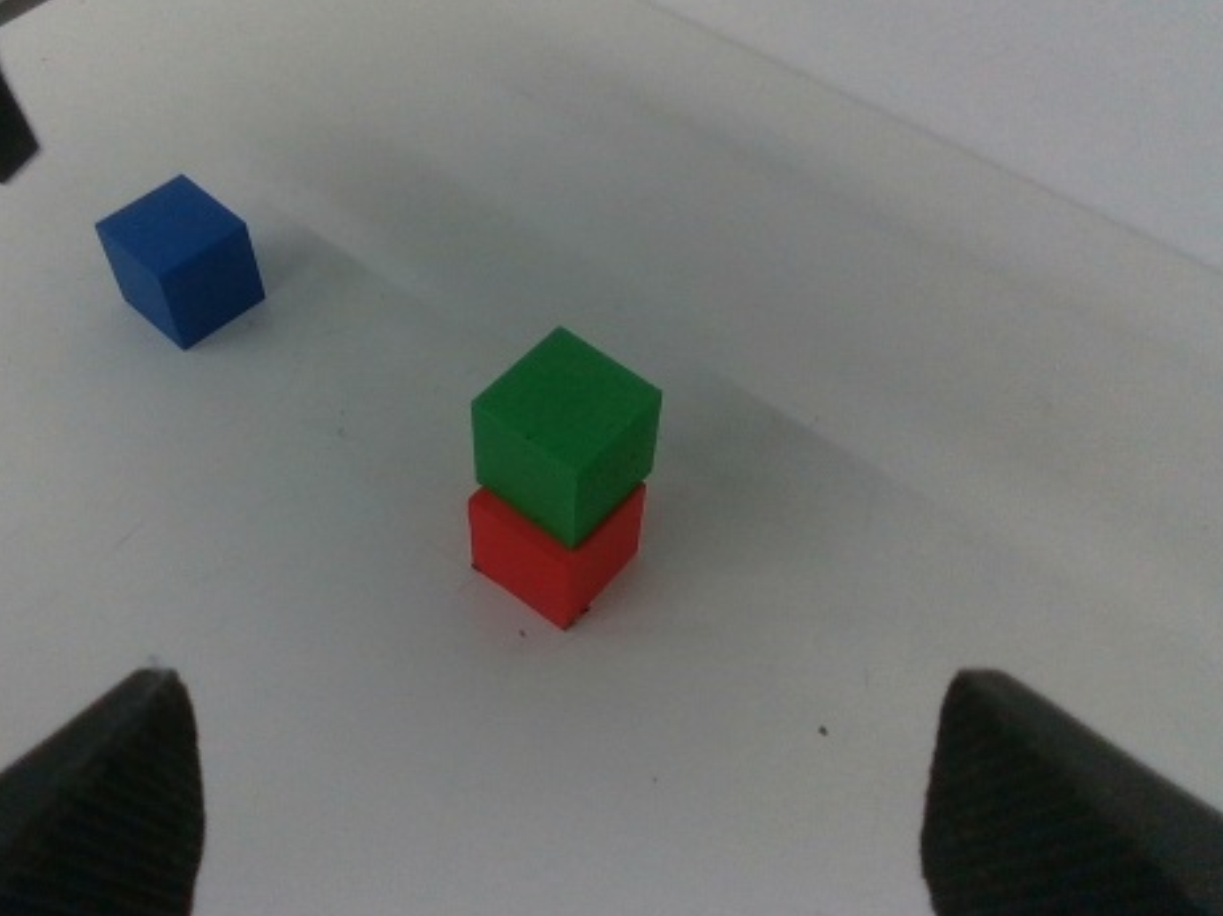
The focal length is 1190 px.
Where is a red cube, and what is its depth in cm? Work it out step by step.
Position in the image: (554, 557)
Edges: (472, 559), (634, 556)
Size in the image = sqrt((634 - 472)**2 + (559 - 556)**2) = 162 px
Actual size ~ 6.5 cm
Depth = focal length * actual size / size in the image = 1190 * 6.5 / 162 = 47.7 cm
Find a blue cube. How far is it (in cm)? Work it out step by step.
Position in the image: (181, 258)
Edges: (146, 193), (222, 327)
Size in the image = sqrt((222 - 146)**2 + (327 - 193)**2) = 154 px
Actual size ~ 7.0 cm
Depth = focal length * actual size / size in the image = 1190 * 7.0 / 154 = 54.1 cm
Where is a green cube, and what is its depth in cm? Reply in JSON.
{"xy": [567, 430], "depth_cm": 40.5}
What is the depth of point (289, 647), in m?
0.474
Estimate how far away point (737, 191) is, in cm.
63.7
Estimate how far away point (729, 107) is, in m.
0.682
